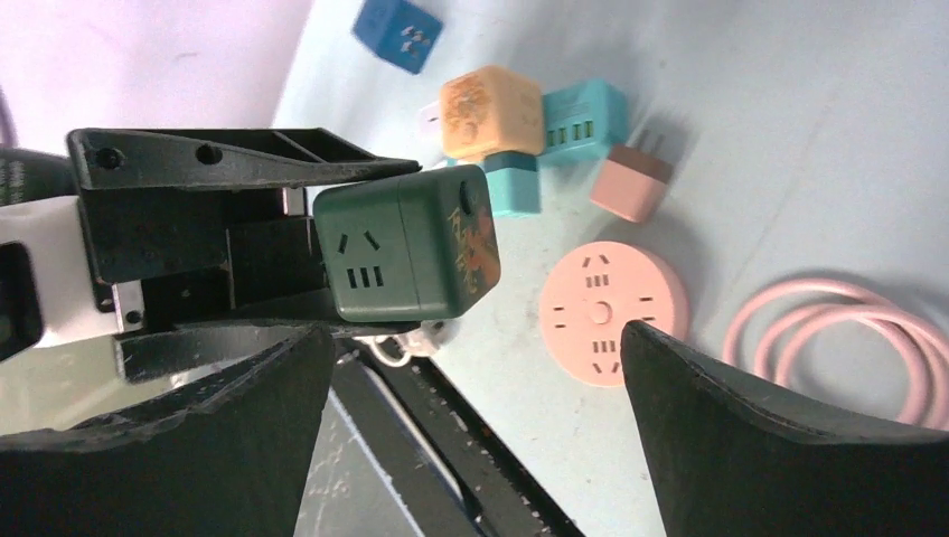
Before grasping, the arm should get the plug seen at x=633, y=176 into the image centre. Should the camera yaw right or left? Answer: Right
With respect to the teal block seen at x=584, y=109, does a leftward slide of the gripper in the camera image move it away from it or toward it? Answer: Away from it
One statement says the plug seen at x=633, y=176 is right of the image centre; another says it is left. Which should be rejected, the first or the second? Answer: The second
